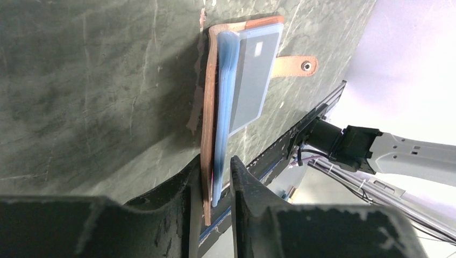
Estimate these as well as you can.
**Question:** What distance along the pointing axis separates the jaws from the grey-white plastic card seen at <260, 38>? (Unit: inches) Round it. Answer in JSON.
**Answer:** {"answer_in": 3}

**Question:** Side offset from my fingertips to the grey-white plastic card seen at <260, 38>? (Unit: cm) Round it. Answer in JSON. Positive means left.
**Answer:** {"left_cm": -3}

